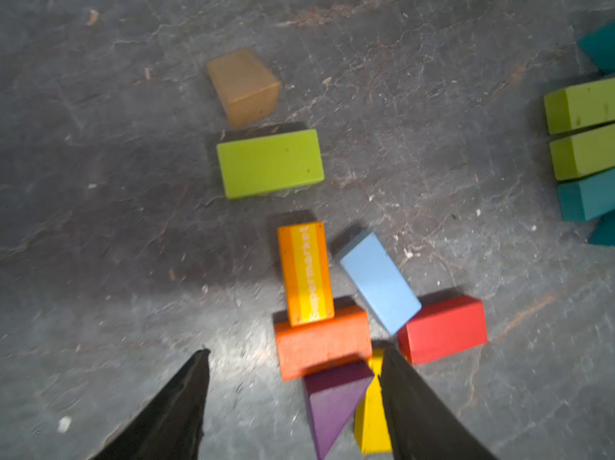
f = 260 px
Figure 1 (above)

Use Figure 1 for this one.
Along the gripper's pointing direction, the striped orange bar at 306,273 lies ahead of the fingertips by 65 mm.
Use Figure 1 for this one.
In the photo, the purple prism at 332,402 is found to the right of the gripper.
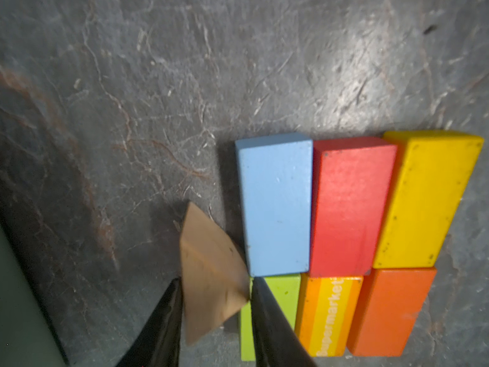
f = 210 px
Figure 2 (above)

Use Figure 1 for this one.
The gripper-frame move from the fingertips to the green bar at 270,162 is 14 mm left, 49 mm up and 89 mm forward.
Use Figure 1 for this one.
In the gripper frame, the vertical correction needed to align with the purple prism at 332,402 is 68 mm down.
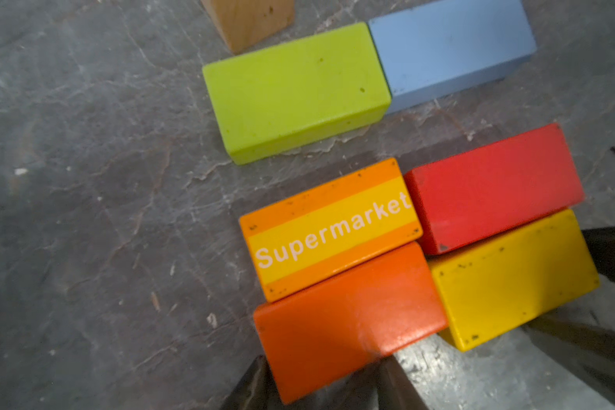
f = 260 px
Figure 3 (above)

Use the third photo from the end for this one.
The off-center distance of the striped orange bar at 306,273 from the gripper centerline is 8 mm right.
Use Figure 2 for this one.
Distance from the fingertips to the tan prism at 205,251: 19 mm.
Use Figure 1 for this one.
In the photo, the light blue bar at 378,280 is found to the right of the gripper.
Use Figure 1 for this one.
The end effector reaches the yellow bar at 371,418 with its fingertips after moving 51 mm right, 96 mm down and 34 mm forward.
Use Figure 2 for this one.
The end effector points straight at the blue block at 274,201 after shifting 24 mm right and 38 mm up.
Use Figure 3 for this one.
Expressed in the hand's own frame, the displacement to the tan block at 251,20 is 26 mm left, 108 mm up and 54 mm forward.
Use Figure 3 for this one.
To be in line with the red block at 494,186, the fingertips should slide 62 mm right.
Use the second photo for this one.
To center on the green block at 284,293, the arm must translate right.
